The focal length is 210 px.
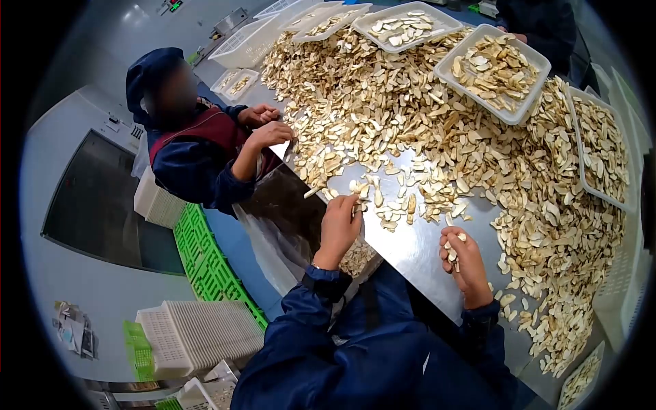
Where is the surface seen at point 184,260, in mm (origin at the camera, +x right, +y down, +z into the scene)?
(-1737, 646, 1797)

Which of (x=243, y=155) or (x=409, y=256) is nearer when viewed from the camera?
(x=409, y=256)

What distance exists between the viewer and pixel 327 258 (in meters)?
0.40

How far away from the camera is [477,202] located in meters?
0.40

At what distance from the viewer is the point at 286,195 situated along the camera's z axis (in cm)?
85.7

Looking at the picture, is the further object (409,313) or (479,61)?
(409,313)

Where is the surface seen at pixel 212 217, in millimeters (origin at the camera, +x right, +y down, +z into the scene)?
(-1311, 160, 1883)

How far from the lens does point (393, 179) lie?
0.48 meters

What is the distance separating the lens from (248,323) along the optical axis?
114.9 centimetres

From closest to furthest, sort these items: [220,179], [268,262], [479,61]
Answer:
[479,61], [220,179], [268,262]

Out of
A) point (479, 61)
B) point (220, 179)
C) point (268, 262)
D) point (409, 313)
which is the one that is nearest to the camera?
point (479, 61)

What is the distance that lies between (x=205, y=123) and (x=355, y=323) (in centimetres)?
72.2

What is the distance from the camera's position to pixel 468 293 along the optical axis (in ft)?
1.01

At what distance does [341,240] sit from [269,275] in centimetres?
47.8

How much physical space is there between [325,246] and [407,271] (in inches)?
7.17

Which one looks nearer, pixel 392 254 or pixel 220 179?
pixel 392 254

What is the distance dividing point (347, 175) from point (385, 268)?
0.27m

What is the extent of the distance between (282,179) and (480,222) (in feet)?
2.30

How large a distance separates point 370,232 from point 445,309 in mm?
244

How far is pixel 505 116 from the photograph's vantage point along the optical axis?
0.865 ft

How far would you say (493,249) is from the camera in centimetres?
35.4

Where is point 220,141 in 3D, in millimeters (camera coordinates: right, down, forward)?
(-405, -208, 609)

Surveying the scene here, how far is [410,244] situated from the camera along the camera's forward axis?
42.6 cm
